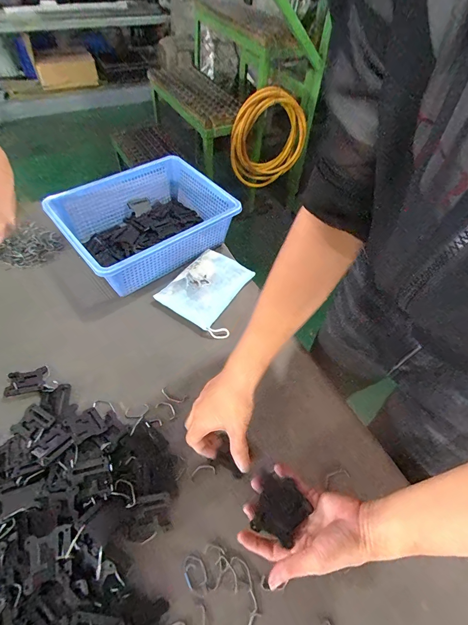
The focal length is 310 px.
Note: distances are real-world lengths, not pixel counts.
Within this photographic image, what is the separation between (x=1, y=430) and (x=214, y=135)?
1354 millimetres

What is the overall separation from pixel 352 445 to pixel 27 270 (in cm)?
66.7

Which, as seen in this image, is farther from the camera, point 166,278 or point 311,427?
point 166,278

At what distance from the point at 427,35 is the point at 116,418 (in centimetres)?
49.5

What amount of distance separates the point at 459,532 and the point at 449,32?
1.143 ft

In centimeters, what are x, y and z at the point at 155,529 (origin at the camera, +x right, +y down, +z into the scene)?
(-9.4, 26.1, 37.6)

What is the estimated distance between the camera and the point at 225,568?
362 millimetres

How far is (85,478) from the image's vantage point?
38.3 centimetres

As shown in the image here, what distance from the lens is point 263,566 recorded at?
0.37 metres

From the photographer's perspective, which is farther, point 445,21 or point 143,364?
point 143,364

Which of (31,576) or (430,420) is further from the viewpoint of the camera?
(430,420)

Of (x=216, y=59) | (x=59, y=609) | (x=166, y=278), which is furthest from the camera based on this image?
(x=216, y=59)

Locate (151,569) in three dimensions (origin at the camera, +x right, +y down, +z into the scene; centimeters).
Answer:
(-9.4, 29.2, 35.5)

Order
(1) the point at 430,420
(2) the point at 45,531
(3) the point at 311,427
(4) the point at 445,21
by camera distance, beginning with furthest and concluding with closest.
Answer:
1. (3) the point at 311,427
2. (1) the point at 430,420
3. (2) the point at 45,531
4. (4) the point at 445,21

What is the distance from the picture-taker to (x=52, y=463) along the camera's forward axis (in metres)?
0.39

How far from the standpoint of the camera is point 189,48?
2192 millimetres

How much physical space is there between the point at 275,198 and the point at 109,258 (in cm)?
139.7

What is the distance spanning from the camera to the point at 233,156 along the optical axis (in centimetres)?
143.1

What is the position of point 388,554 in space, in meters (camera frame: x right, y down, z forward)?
(0.146, 0.228, 0.295)

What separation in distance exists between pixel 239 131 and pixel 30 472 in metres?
1.41

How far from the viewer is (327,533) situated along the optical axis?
1.048 ft

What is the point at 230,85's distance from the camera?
2.15m

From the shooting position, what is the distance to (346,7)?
18.7 centimetres
